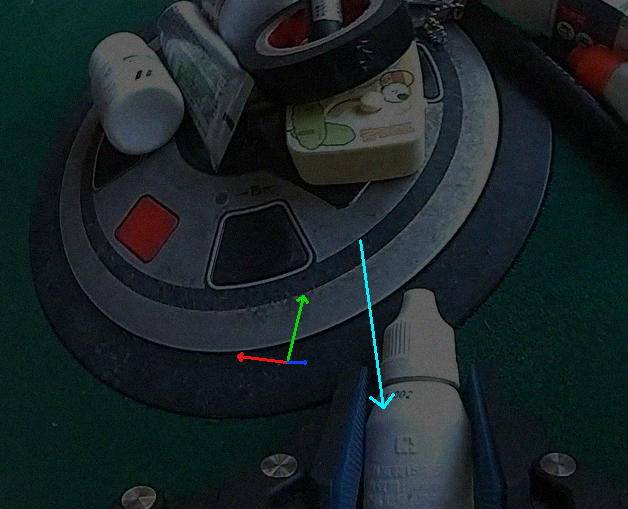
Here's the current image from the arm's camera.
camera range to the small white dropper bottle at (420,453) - 9.6 cm.
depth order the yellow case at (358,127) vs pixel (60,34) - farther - Pixel (60,34).
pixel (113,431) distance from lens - 15.3 cm.
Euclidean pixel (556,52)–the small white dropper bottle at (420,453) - 16.3 cm.
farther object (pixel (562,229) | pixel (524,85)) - Pixel (524,85).
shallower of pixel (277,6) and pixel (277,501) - Pixel (277,501).
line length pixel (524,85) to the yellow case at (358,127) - 7.7 cm.
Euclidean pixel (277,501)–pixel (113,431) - 10.3 cm.
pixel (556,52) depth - 16.2 cm.
